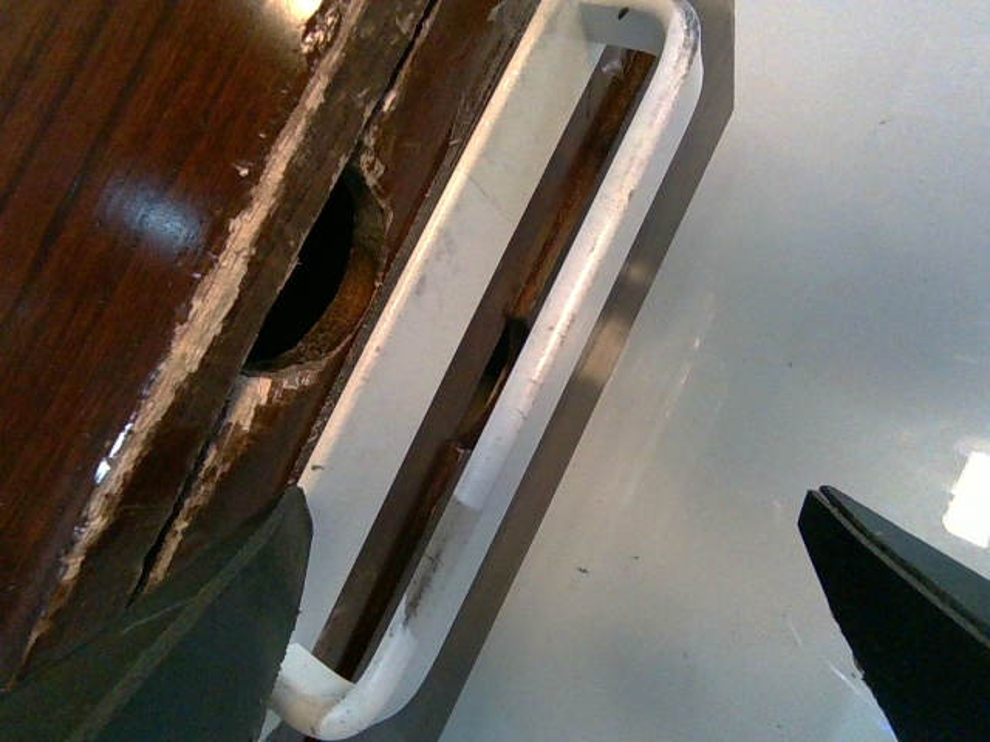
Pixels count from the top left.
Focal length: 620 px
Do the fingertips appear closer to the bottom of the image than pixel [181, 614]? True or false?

False.

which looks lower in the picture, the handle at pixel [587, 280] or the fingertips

The fingertips.

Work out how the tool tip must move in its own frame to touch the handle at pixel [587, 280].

Right by 0.9 cm, up by 2.7 cm, forward by 3.3 cm.

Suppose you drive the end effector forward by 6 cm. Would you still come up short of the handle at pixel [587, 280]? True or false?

False.

